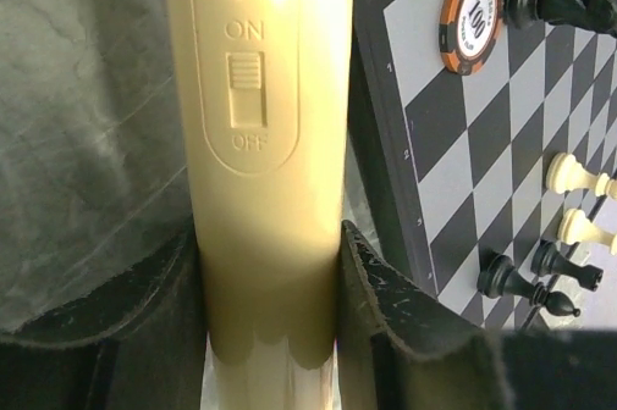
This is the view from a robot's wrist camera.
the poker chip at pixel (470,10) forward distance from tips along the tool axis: 7.5 centimetres
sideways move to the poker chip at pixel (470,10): 6.4 centimetres right
